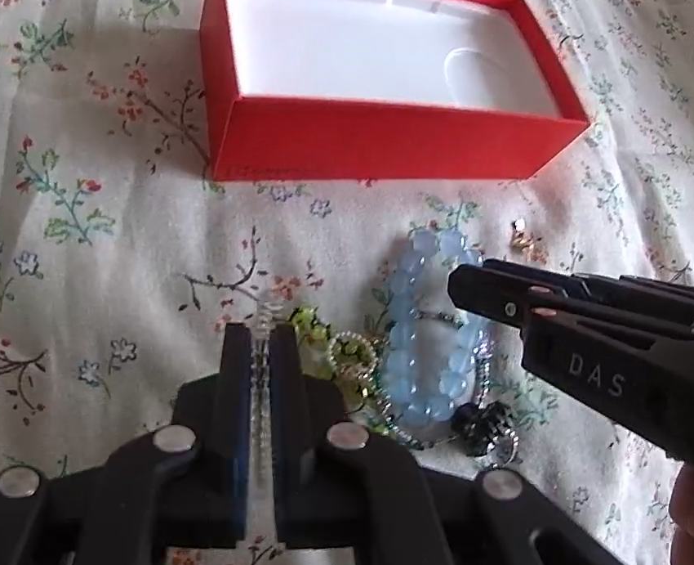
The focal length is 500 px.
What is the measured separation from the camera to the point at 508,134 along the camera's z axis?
214 mm

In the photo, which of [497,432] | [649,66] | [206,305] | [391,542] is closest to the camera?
[391,542]

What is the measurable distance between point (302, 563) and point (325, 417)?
4.16 inches

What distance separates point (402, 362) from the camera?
0.683 ft

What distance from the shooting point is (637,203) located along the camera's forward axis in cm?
30.8

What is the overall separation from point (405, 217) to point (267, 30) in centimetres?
10.3

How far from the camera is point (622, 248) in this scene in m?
0.28

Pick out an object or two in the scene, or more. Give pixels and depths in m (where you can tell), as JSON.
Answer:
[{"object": "open red box", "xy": [384, 141], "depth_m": 0.198}, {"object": "clear bead bracelet", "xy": [263, 395]}]

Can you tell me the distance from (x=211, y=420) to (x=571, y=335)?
0.299ft

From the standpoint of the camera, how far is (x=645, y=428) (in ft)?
0.34

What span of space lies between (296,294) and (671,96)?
40.7cm

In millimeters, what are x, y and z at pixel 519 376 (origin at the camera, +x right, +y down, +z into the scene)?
(83, 46, 228)

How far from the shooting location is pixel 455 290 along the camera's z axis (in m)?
0.21

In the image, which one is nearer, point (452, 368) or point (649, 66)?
point (452, 368)

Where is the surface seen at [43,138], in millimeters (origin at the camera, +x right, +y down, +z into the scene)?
(-121, -56, 170)

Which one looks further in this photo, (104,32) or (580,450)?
(580,450)

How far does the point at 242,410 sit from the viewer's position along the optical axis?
0.09 meters

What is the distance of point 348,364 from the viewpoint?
0.20 m
